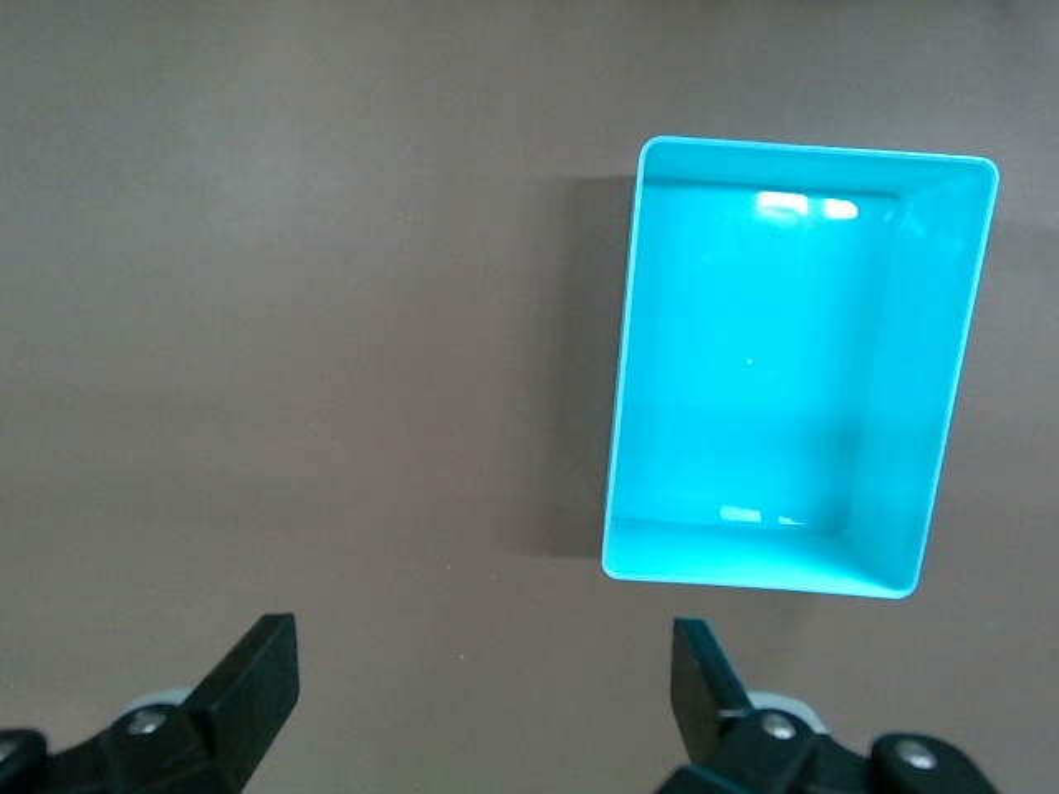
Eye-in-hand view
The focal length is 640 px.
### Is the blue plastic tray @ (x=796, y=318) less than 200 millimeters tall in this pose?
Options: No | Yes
Yes

